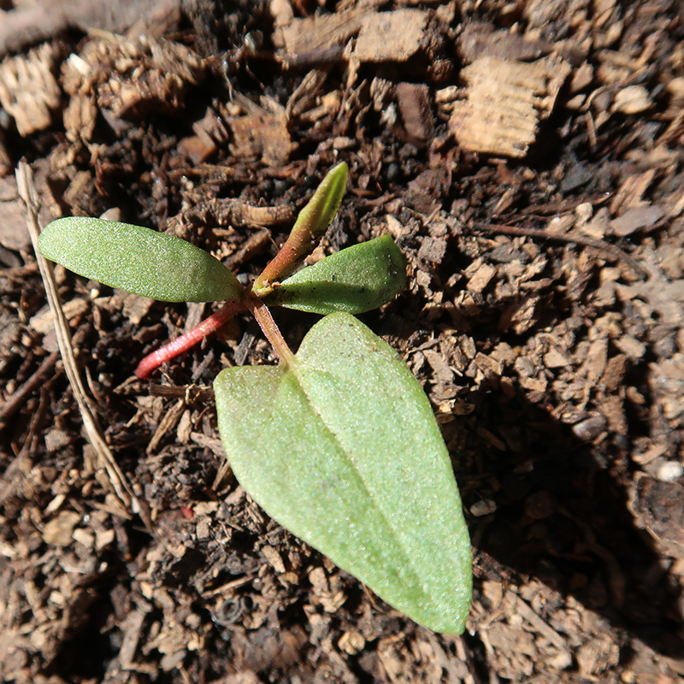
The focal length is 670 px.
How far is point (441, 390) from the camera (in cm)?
6.3
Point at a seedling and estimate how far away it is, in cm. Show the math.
Position in the image: (312, 403)
Opposite edges: (90, 218), (469, 601)
Span in pixels = √((469 − 90)² + (601 − 218)²) = 539 px
True span ≈ 4.3 cm
Distance = focal length × true span / span in pixels = 670 × 4.3 / 539 = 5.3 cm
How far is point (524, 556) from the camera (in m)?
0.070
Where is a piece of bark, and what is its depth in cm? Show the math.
Position in the image: (505, 103)
Opposite edges: (458, 142), (561, 61)
Span in pixels = √((561 − 458)² + (142 − 61)²) = 131 px
True span ≈ 1.3 cm
Distance = focal length × true span / span in pixels = 670 × 1.3 / 131 = 6.6 cm
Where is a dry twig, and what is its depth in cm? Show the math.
Position in the image: (67, 346)
Opposite edges: (19, 164), (126, 508)
Span in pixels = √((126 − 19)² + (508 − 164)²) = 360 px
True span ≈ 3.7 cm
Distance = focal length × true span / span in pixels = 670 × 3.7 / 360 = 6.9 cm
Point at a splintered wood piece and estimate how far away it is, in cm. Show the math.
Position in the image: (126, 79)
Opposite edges: (69, 94), (199, 58)
Span in pixels = √((199 − 69)² + (94 − 58)²) = 135 px
True span ≈ 1.4 cm
Distance = focal length × true span / span in pixels = 670 × 1.4 / 135 = 6.9 cm
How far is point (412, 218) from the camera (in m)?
0.067
